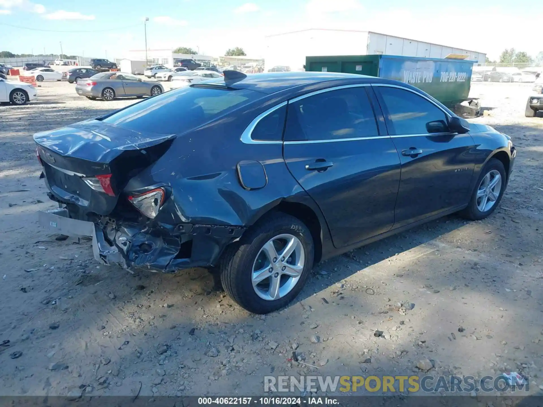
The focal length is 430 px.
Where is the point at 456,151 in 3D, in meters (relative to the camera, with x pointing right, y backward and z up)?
(1.93, -4.50, 0.54)

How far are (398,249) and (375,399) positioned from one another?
2.19 metres

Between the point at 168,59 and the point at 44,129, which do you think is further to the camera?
the point at 168,59

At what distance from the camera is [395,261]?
4270mm

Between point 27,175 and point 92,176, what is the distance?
5.01 meters

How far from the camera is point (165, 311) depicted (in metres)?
3.38

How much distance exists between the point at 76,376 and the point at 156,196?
4.02 feet

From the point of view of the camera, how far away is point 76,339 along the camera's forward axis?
3016 mm

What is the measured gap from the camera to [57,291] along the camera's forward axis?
359 cm

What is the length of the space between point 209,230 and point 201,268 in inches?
48.0

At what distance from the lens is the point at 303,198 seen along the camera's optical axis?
10.6 feet

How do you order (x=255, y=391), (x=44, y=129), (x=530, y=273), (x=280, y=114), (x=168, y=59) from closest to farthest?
(x=255, y=391) < (x=280, y=114) < (x=530, y=273) < (x=44, y=129) < (x=168, y=59)

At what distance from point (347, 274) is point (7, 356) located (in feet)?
8.91

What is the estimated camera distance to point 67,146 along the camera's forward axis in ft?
9.88

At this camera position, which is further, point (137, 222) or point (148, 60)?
point (148, 60)

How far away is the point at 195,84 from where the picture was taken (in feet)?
13.5

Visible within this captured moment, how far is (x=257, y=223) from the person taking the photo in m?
3.08

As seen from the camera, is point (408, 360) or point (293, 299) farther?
point (293, 299)

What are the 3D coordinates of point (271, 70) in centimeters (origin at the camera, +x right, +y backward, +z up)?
(-4, -3975, 1227)

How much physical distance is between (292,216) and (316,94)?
1044 millimetres

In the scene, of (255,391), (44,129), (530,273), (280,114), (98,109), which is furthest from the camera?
(98,109)

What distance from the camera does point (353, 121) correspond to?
3.71m

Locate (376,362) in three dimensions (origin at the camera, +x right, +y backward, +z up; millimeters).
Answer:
(696, -2871, -1055)
